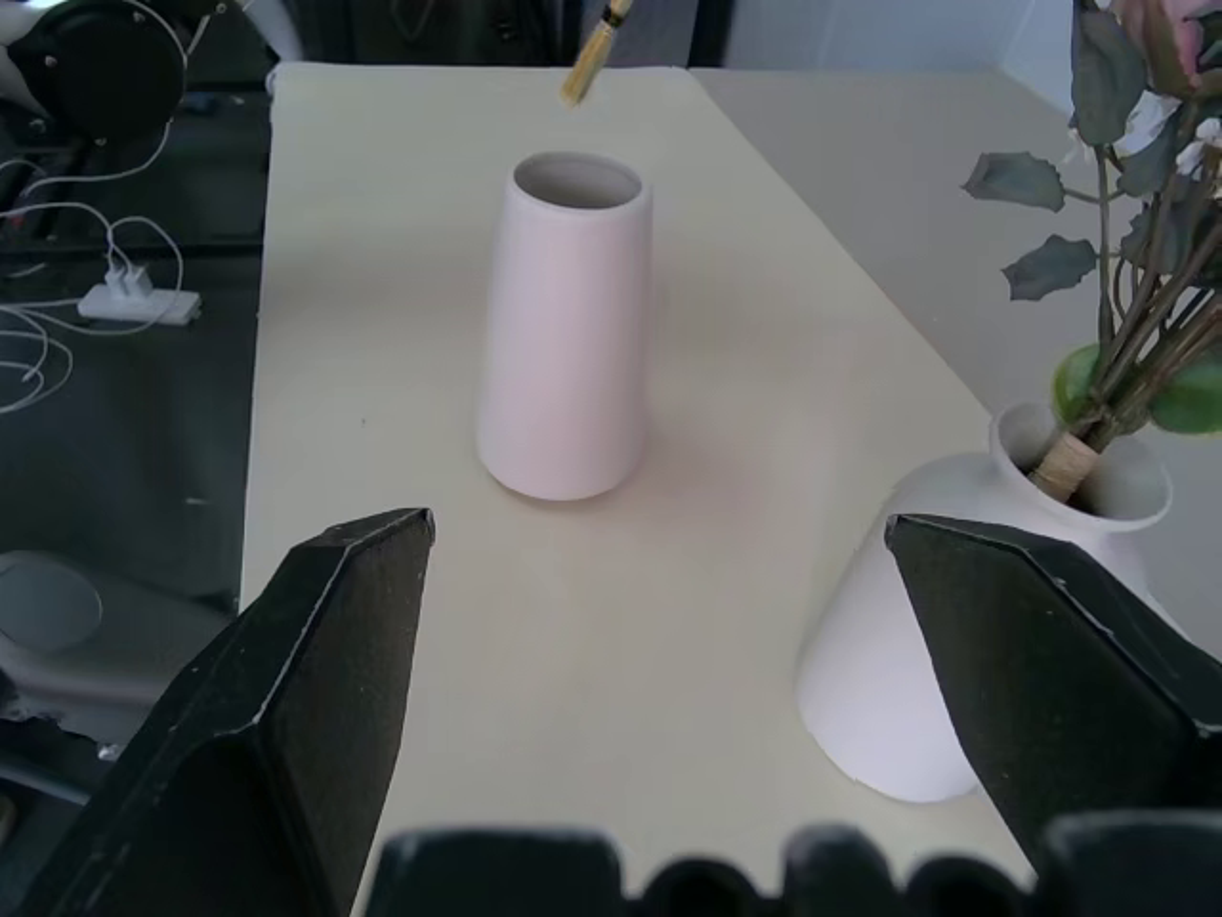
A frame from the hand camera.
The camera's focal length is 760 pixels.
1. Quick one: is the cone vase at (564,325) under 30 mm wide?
no
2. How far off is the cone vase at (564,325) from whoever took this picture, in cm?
The depth is 28.4 cm.
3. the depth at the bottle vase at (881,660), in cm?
Looks like 23.7 cm.
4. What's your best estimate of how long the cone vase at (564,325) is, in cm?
It's 14.4 cm long.
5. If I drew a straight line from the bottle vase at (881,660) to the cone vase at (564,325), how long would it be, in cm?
15.9 cm
